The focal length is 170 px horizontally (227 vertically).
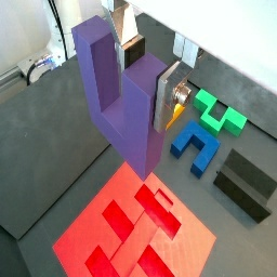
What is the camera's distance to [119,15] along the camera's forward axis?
0.407ft

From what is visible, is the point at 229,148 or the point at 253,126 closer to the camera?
the point at 229,148

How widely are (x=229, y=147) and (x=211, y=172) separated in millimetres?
98

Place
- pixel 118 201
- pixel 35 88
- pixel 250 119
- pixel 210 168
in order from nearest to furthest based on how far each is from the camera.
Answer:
pixel 118 201 → pixel 35 88 → pixel 210 168 → pixel 250 119

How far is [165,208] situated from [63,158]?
0.872 feet

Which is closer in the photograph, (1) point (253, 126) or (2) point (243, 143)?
(2) point (243, 143)

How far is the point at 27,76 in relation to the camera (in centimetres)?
53.2

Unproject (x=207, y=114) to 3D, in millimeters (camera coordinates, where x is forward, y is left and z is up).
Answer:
(529, -225, 60)

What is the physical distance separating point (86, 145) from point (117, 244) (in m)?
0.217

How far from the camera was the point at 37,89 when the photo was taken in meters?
0.396

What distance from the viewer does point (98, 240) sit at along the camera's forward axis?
1.088 ft

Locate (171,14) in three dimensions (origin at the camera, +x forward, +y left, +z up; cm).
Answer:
(7.7, -1.7, 4.3)

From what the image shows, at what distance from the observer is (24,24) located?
0.548 meters

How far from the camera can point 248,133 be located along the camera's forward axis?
0.532m

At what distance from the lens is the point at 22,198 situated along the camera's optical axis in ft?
1.243

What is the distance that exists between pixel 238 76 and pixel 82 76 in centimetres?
54.8

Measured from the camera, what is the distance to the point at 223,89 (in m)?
0.587
